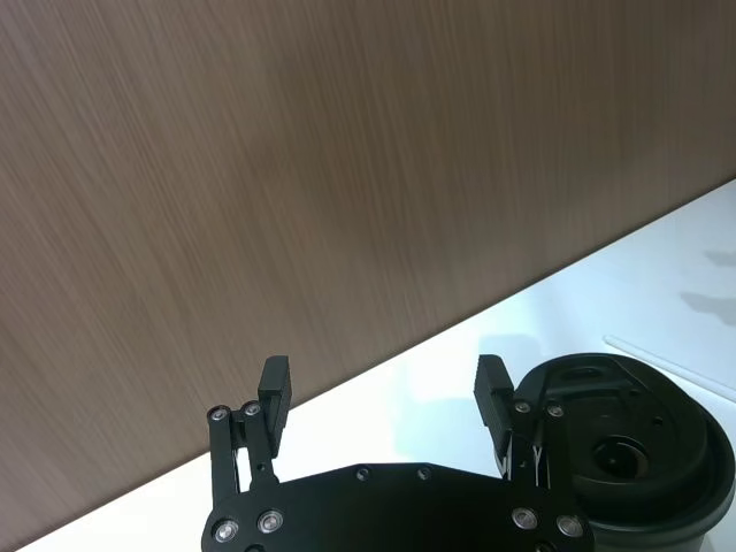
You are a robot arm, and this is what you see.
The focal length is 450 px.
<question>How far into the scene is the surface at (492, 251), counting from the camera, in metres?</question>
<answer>0.464 m, roughly.</answer>
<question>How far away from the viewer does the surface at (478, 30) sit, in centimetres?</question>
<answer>It's about 38.5 cm away.</answer>
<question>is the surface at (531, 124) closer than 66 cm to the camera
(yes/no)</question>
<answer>Yes</answer>
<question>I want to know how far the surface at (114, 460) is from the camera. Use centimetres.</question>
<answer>It's 35.5 cm away.</answer>
